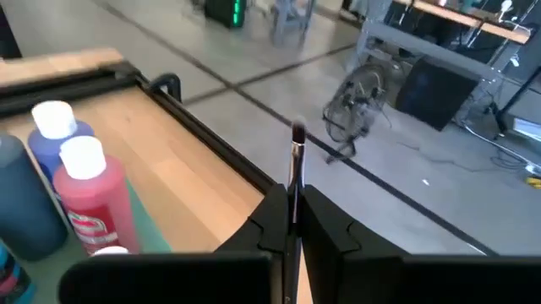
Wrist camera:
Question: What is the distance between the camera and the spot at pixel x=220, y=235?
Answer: about 36 cm

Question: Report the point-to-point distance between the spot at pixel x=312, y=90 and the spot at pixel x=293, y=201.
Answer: about 253 cm

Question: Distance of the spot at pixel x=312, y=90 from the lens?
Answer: about 253 cm

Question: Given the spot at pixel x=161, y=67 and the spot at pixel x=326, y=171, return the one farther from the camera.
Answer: the spot at pixel x=161, y=67

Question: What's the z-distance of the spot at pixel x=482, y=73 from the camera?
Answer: about 220 cm

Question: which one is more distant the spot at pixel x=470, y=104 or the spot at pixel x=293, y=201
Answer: the spot at pixel x=470, y=104

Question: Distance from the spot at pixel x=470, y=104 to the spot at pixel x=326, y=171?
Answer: about 157 cm

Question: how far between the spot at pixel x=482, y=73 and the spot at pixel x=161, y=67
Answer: about 264 cm

